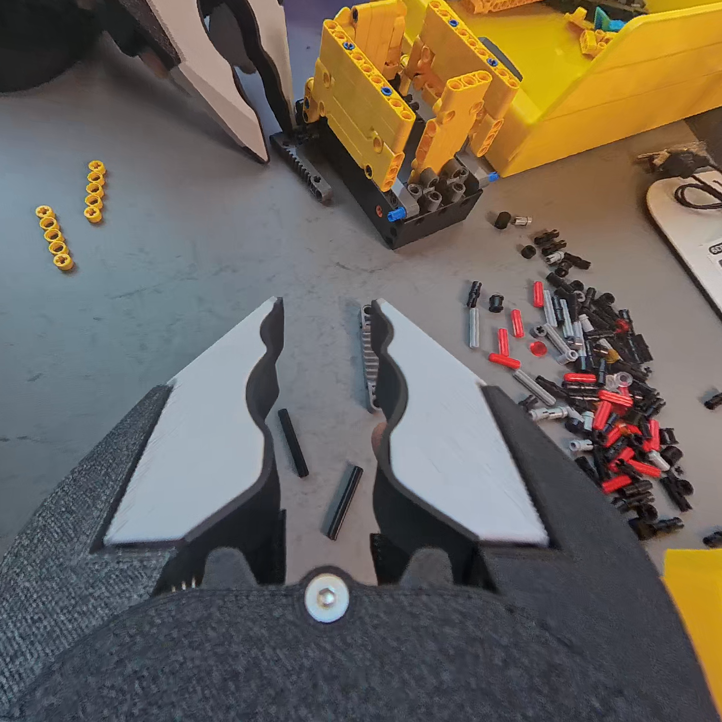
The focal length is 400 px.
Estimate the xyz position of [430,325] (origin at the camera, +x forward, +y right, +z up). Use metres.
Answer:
(0.217, 0.036, 0.021)

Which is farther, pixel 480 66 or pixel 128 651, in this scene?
pixel 480 66

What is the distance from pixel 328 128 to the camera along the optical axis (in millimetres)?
219

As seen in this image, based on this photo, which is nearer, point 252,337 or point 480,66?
point 252,337

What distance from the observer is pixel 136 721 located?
0.042m

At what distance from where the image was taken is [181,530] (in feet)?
0.206

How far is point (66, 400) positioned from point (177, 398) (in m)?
0.117

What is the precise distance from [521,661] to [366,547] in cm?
13.1

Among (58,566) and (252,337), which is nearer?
(58,566)

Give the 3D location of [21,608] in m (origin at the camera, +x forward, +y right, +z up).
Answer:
(0.052, -0.046, -0.033)

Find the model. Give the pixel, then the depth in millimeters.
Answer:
[396, 108], 165 millimeters

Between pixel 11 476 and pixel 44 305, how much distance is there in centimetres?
7.8

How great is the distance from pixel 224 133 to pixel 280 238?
8.5 centimetres

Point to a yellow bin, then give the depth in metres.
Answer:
(626,73), 0.207 metres

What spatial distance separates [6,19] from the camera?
0.670ft

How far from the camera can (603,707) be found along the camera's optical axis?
1.85 inches

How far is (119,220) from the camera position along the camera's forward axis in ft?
0.650

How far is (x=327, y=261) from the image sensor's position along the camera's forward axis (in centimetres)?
21.7

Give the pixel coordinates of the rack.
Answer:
[301,170]

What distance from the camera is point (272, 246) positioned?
0.698 feet
